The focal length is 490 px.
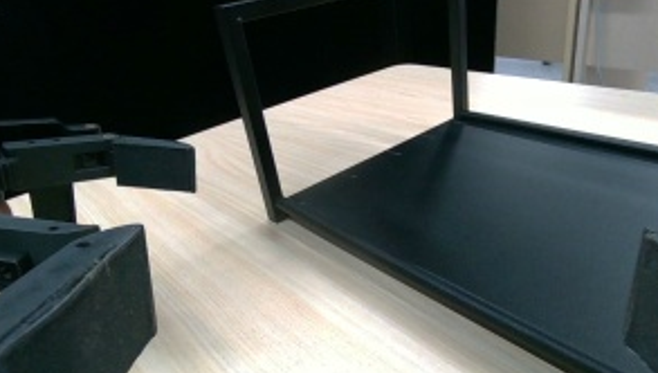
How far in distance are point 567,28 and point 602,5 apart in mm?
104

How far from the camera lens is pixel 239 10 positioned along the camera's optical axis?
0.269 meters

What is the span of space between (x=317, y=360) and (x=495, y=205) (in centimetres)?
15.4

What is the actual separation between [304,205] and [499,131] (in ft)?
0.603

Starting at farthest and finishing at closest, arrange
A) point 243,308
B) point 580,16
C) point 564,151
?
point 580,16 → point 564,151 → point 243,308

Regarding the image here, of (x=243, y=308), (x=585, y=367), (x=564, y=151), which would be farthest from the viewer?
(x=564, y=151)

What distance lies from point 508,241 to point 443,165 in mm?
108

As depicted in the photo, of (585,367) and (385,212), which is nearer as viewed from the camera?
(585,367)

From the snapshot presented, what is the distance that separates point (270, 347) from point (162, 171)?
0.097 metres

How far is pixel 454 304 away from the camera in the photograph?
0.230 m

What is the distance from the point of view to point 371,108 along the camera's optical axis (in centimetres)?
52.2

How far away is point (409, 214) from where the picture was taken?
306mm

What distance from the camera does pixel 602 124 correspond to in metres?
0.411

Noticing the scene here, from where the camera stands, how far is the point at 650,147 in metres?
0.332

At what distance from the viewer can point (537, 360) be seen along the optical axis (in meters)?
0.196

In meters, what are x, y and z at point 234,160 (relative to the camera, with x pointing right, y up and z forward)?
(-0.085, 0.023, 0.444)

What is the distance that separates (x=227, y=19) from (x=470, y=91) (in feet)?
1.141

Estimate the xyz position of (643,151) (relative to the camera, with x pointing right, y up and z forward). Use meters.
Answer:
(0.217, 0.024, 0.331)

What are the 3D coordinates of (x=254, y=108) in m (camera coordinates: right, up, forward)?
(-0.045, 0.047, 0.299)

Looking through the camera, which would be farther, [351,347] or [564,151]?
[564,151]

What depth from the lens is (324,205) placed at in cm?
33.0

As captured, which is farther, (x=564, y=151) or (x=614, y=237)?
(x=564, y=151)

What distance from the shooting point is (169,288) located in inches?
11.08
